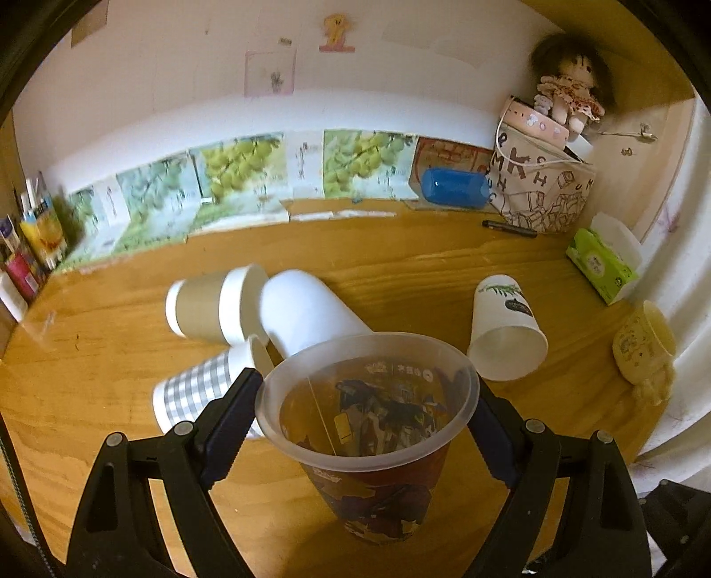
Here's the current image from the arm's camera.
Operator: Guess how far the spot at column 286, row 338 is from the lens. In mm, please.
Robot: 184mm.
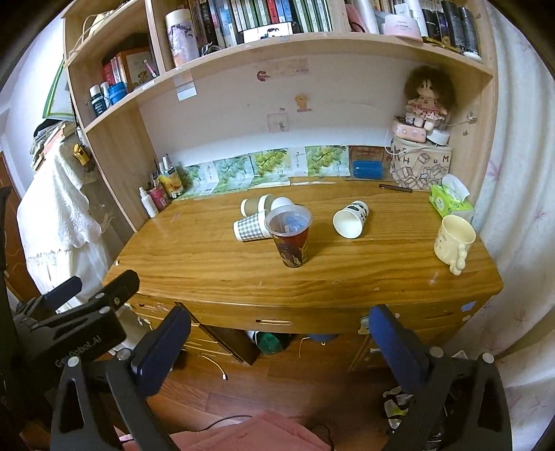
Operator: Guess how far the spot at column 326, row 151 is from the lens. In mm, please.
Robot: 694mm.
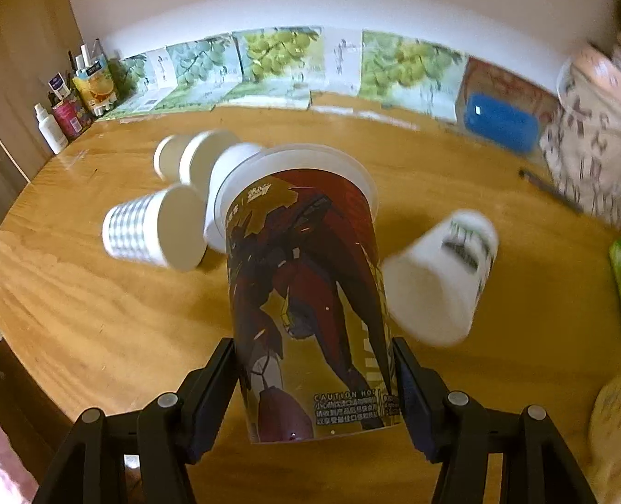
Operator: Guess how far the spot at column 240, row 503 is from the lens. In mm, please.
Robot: 135mm.
